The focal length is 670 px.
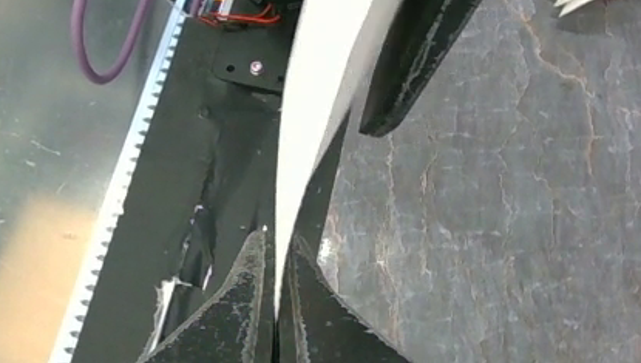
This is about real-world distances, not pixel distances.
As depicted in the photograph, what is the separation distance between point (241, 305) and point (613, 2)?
54.0cm

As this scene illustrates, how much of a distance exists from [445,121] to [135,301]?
26.3 cm

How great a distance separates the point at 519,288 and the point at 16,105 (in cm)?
39.7

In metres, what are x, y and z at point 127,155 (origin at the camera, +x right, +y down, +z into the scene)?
(-0.145, -0.020, 0.491)

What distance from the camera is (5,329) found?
0.446 meters

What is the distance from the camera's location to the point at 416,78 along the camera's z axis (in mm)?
128

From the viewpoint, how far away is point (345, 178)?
493mm

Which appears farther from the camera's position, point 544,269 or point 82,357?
point 544,269

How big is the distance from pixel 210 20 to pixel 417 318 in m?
0.277

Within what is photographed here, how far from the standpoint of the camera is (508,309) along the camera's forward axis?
46.5 cm

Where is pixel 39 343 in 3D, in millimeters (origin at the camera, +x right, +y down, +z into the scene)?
(-192, 110, 444)

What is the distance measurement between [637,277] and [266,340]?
0.452m

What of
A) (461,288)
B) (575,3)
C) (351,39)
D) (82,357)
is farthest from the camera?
(575,3)

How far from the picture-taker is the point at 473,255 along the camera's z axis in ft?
1.565

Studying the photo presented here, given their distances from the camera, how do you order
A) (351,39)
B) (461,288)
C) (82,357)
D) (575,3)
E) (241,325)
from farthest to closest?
1. (575,3)
2. (461,288)
3. (82,357)
4. (351,39)
5. (241,325)

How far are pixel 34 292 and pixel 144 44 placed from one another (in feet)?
0.682

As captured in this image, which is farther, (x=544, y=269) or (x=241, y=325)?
(x=544, y=269)

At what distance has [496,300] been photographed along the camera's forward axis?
18.39 inches

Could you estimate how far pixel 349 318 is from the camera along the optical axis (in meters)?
0.096

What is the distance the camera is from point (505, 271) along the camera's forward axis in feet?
1.557

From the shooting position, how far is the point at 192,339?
88 mm

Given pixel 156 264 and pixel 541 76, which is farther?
pixel 541 76

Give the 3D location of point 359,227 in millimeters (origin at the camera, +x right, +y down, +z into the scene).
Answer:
(27, 33, 481)
